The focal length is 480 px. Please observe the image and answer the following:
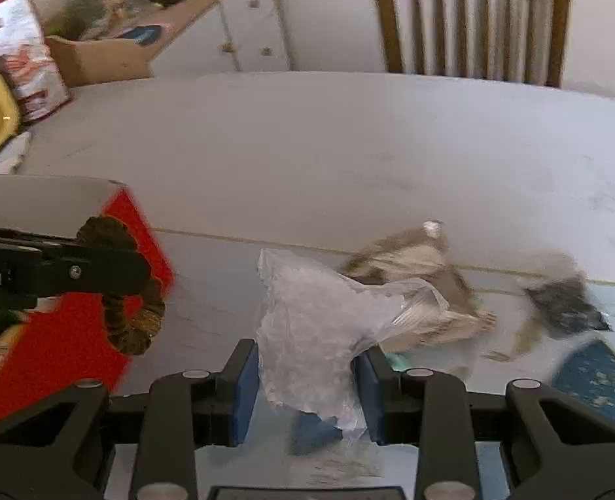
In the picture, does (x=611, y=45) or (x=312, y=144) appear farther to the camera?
(x=611, y=45)

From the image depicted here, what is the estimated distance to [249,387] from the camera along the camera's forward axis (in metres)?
0.110

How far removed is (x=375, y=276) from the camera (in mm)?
339

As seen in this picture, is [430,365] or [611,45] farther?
[611,45]

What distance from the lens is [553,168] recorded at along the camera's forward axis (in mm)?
432

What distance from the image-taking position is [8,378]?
0.256 meters

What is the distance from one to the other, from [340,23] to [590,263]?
1.064 metres

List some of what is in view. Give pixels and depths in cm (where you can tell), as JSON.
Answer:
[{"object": "crumpled clear plastic bag", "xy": [311, 314]}, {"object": "small dark wrapper", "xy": [562, 298], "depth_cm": 31.4}, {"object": "white table", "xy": [377, 151], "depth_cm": 49.7}, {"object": "wooden chair", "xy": [472, 16], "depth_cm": 102.0}, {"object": "hair tie", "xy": [132, 314]}, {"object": "red box", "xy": [70, 328], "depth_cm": 31.0}]

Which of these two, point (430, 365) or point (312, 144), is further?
point (312, 144)

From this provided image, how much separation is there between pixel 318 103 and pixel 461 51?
670 mm

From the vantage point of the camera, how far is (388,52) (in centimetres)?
109.6

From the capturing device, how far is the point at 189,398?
0.084m

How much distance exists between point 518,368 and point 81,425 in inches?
12.08

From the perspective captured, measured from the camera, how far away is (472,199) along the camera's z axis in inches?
16.80

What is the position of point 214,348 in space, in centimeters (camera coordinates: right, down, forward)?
(-7.2, 7.7, 37.1)

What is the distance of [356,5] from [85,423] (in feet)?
4.217

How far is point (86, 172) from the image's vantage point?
0.580 metres

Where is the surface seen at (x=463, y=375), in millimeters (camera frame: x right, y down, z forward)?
(107, 87, 317)
